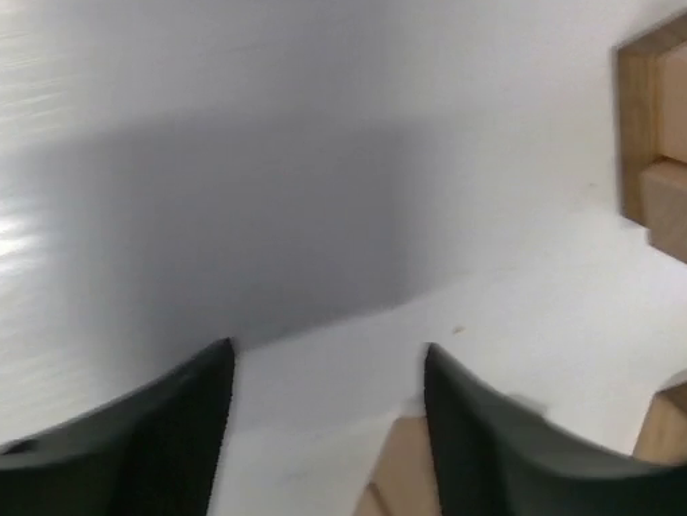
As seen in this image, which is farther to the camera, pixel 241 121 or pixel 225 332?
pixel 225 332

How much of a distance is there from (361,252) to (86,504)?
10.0 cm

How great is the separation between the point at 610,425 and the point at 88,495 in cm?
24.8

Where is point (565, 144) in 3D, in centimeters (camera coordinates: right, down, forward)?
(6.7, -3.4, 16.0)

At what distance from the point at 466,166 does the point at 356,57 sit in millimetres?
46

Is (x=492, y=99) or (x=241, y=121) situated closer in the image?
(x=241, y=121)

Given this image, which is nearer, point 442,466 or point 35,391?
point 442,466

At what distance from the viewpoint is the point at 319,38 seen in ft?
0.40

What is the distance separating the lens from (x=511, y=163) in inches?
6.16

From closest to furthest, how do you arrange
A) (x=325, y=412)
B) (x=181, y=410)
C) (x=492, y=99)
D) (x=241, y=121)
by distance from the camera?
1. (x=181, y=410)
2. (x=241, y=121)
3. (x=492, y=99)
4. (x=325, y=412)

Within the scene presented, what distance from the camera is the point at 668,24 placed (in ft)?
0.49

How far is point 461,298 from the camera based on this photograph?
174mm

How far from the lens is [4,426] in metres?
0.14

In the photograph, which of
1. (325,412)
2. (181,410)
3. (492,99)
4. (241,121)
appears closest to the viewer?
(181,410)

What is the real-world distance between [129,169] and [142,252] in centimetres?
2.1

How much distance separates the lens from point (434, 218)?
155 mm

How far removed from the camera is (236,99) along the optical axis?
121 mm

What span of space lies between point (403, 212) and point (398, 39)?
0.04 metres

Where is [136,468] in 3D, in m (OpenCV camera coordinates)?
(-0.032, 0.033, 0.081)

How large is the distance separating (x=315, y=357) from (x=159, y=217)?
65 millimetres

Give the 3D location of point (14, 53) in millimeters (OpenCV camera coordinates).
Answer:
(-64, -39, 103)

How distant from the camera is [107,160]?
0.12m

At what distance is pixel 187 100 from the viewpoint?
118 mm
